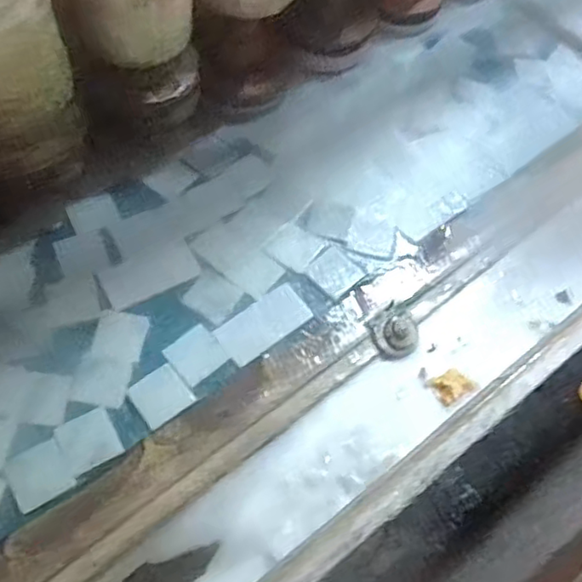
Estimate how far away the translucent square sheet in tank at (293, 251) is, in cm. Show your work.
Endpoints: (276, 232), (314, 259)
True size ≈ 4.9 cm
Apparent size = √((314 − 276)² + (259 − 232)²) = 47 px
Focal length ≈ 630 px
Depth = focal length × true size ÷ apparent size = 630 × 4.9 ÷ 47 = 65.7 cm
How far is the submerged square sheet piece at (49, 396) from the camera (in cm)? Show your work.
Endpoints: (52, 373), (40, 425)
True size ≈ 4.7 cm
Apparent size = √((52 − 40)² + (425 − 373)²) = 53 px
Depth = focal length × true size ÷ apparent size = 630 × 4.7 ÷ 53 = 55.9 cm
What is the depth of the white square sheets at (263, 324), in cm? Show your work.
Endpoints: (226, 352), (301, 298)
True size ≈ 9.1 cm
Apparent size = √((301 − 226)² + (352 − 298)²) = 92 px
Depth = focal length × true size ÷ apparent size = 630 × 9.1 ÷ 92 = 62.3 cm
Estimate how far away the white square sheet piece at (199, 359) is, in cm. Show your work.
Endpoints: (176, 371), (217, 340)
True size ≈ 4.8 cm
Apparent size = √((217 − 176)² + (371 − 340)²) = 51 px
Depth = focal length × true size ÷ apparent size = 630 × 4.8 ÷ 51 = 59.3 cm
